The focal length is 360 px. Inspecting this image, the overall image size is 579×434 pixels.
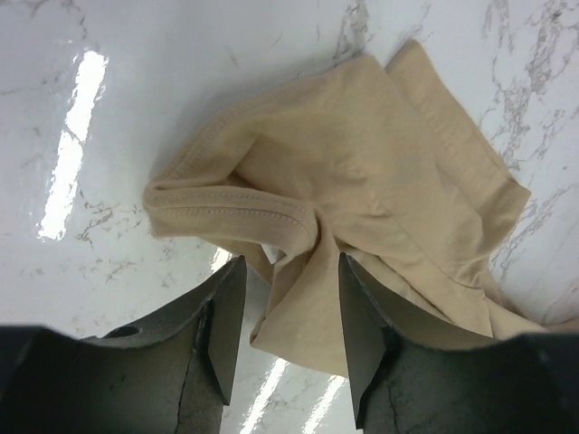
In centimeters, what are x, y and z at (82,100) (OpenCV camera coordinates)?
(-10.1, -5.6, 16.7)

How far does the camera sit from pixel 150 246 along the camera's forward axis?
0.208m

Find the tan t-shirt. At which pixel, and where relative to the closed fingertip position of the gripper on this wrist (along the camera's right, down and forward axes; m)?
[362,181], offset (0.044, -0.042, 0.075)

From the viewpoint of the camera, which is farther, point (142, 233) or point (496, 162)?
point (496, 162)

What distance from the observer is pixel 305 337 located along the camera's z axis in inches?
9.17

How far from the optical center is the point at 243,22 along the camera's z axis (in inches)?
7.04

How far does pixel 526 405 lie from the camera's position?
0.035 metres

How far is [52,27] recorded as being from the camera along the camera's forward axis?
0.501 feet

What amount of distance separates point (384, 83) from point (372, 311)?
0.536 feet

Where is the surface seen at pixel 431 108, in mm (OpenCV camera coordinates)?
(93, -75, 239)

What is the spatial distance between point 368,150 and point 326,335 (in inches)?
4.92

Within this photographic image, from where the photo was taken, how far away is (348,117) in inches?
8.09

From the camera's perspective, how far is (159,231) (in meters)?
0.181

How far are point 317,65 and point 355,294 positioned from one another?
5.66 inches

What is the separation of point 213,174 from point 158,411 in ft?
0.459

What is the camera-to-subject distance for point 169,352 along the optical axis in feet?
0.199

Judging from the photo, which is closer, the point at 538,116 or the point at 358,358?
the point at 358,358

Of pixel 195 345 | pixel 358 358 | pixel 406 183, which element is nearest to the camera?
pixel 195 345
